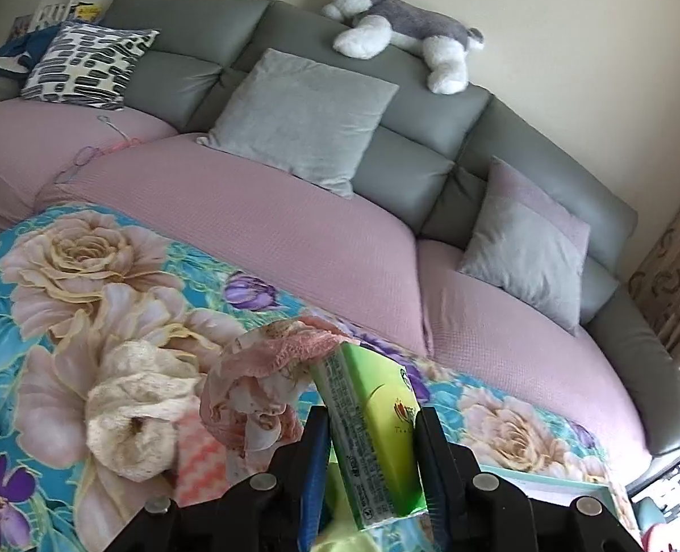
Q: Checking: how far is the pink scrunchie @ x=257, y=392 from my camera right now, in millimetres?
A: 132 mm.
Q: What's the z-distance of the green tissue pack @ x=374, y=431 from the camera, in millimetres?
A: 103 mm.
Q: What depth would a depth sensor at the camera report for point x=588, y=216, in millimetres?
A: 982 mm.
